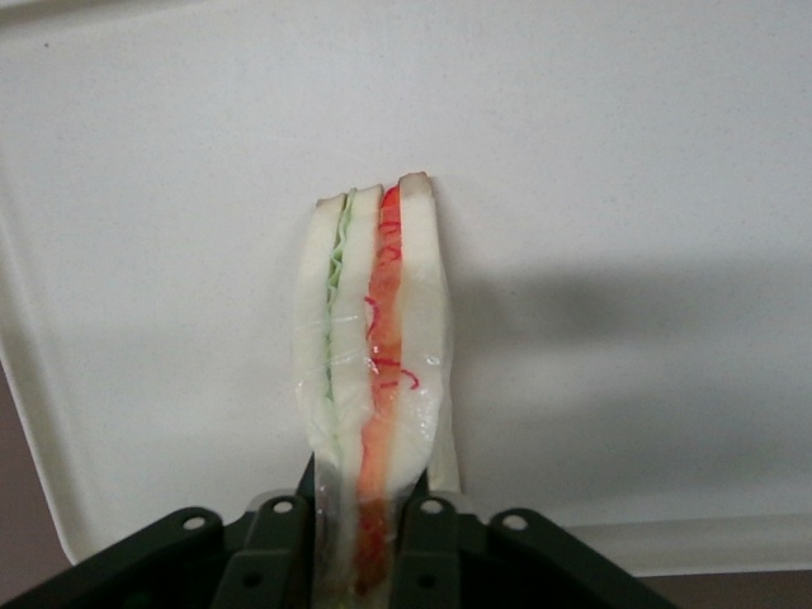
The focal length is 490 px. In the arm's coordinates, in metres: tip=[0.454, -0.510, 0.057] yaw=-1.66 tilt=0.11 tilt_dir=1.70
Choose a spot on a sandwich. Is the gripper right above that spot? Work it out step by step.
Sandwich: pixel (374, 343)
Going straight down, the gripper lands at: (372, 468)
Offset right in the picture ~ 0.005 m
Offset up in the picture ~ 0.047 m
Picture right, in the arm's axes = (cos(yaw), sin(yaw)) = (cos(-1.66), sin(-1.66)) = (-0.089, -0.996)
Picture up, in the arm's axes = (-sin(yaw), cos(yaw)) = (0.996, -0.089)
Move = offset right * picture right + offset up * picture up = 0.005 * (-0.089, -0.996) + 0.047 * (0.996, -0.089) = (0.046, -0.009) m
Goal = tip + move = (0.454, -0.510) + (0.046, -0.009) = (0.500, -0.519) m
Distance to move = sqrt(0.046**2 + (-0.009)**2) = 0.047 m
Lined up (within 0.02 m)? 0.047 >= 0.02, so no
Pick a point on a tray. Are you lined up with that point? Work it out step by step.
Tray: pixel (635, 152)
Going straight down, the gripper lands at: (372, 468)
Offset right in the picture ~ 0.094 m
Offset up in the picture ~ 0.105 m
Picture right, in the arm's axes = (cos(yaw), sin(yaw)) = (cos(-1.66), sin(-1.66)) = (-0.089, -0.996)
Picture up, in the arm's axes = (-sin(yaw), cos(yaw)) = (0.996, -0.089)
Move = offset right * picture right + offset up * picture up = 0.094 * (-0.089, -0.996) + 0.105 * (0.996, -0.089) = (0.096, -0.103) m
Goal = tip + move = (0.454, -0.510) + (0.096, -0.103) = (0.550, -0.613) m
Distance to move = sqrt(0.096**2 + (-0.103)**2) = 0.141 m
Lined up (within 0.02 m)? 0.141 >= 0.02, so no
